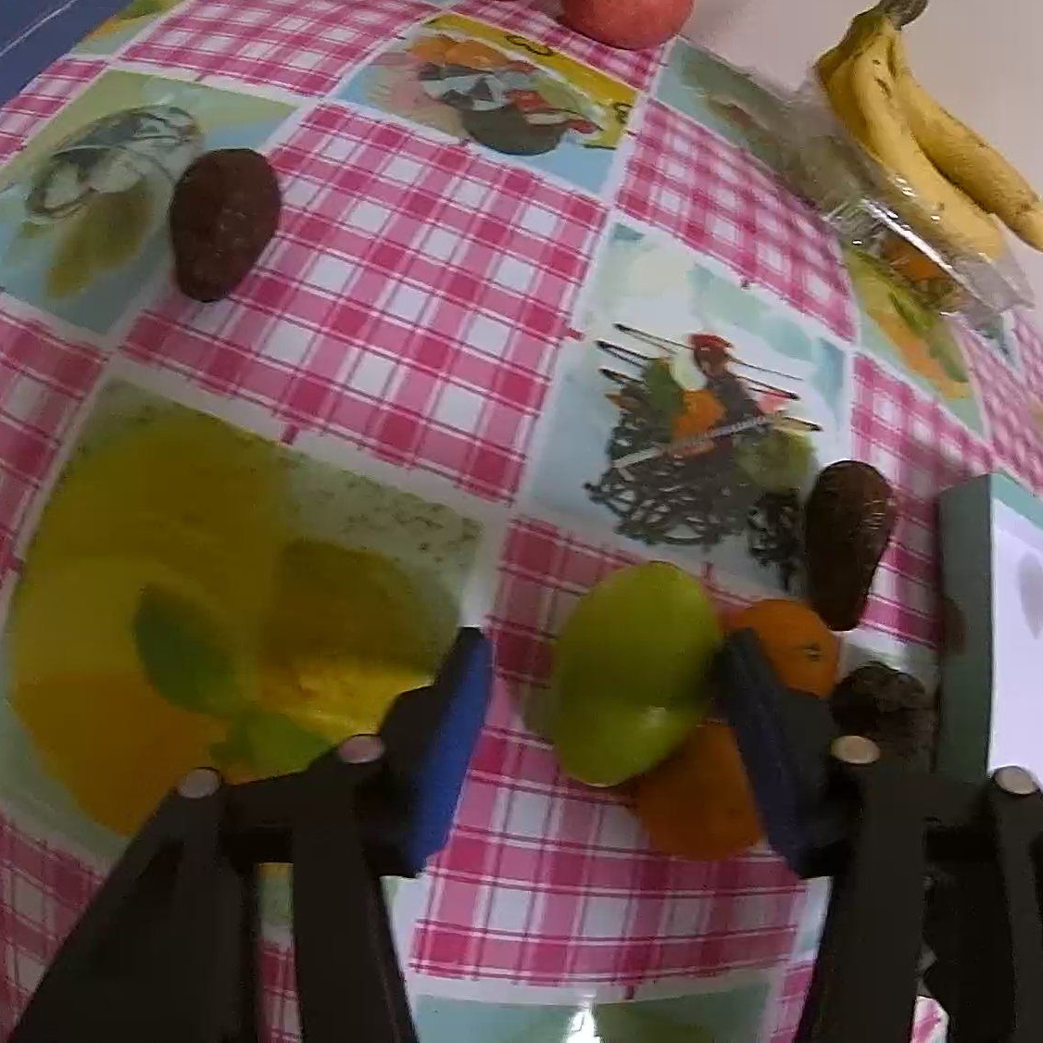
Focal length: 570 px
I'd like to know the width of the green fruit. Reply in plain English. I'd say 0.034 metres.
The small dark avocado at (849, 509) to the green fruit at (634, 651), how far? Reply in plain English. I'd say 0.096 metres.
Which one is closer up, the orange at (798, 643) or the small dark avocado at (849, 509)? Reply in plain English. It's the orange.
